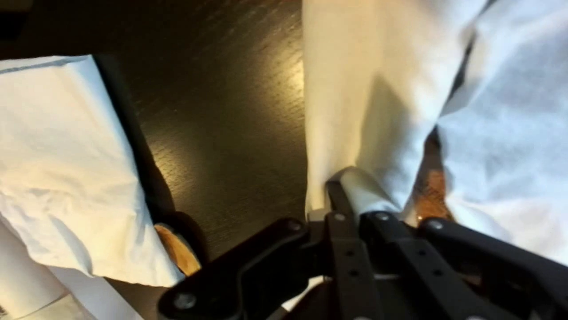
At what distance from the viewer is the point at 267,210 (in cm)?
28.4

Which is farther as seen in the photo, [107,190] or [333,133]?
[107,190]

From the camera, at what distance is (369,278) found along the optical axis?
86 mm

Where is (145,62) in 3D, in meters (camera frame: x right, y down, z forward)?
(-0.108, -0.077, 0.252)

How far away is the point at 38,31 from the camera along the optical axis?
0.28 meters

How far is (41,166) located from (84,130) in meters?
0.08

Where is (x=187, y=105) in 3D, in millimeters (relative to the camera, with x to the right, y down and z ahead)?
(-78, -44, 258)

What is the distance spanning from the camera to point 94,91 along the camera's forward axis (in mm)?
273

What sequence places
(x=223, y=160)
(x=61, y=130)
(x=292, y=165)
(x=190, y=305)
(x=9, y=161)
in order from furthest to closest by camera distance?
(x=9, y=161) → (x=61, y=130) → (x=223, y=160) → (x=292, y=165) → (x=190, y=305)

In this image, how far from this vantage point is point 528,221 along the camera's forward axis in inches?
6.75

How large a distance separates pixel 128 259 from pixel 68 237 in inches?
3.91

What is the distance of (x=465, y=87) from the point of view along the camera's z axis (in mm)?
150

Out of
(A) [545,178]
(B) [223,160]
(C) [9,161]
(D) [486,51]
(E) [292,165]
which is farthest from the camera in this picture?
(C) [9,161]

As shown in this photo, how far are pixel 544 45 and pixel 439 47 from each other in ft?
0.14

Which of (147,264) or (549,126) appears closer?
(549,126)

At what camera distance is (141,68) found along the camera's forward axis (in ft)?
0.84

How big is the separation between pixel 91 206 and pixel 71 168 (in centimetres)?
4.7

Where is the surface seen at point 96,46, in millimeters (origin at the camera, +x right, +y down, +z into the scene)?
(-152, -93, 263)

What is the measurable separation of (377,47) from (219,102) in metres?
0.13

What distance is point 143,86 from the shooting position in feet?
0.87

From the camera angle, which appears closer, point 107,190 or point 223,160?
point 223,160

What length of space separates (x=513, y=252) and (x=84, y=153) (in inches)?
13.20

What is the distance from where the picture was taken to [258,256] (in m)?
0.10
